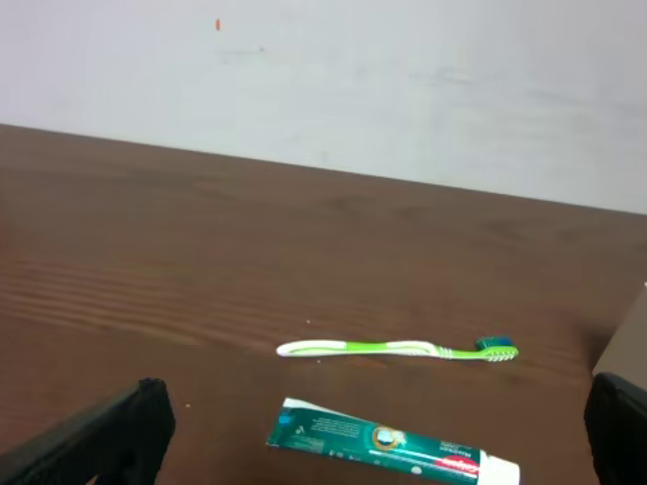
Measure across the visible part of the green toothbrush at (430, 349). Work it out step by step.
Physical size ≈ 18.9 cm
Opposite edges: (276, 349), (516, 349)
Apparent size = 516 − 276 = 240 px
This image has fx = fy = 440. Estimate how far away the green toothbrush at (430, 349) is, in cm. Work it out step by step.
Distance from the camera = focal length × physical size / apparent size = 440 × 18.9 / 240 = 34.6 cm
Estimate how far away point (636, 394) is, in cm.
8.0
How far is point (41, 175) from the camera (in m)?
0.491
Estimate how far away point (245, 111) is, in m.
0.571
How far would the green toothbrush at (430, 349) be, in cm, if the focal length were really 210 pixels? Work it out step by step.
Distance from the camera = focal length × physical size / apparent size = 210 × 18.9 / 240 = 16.5 cm
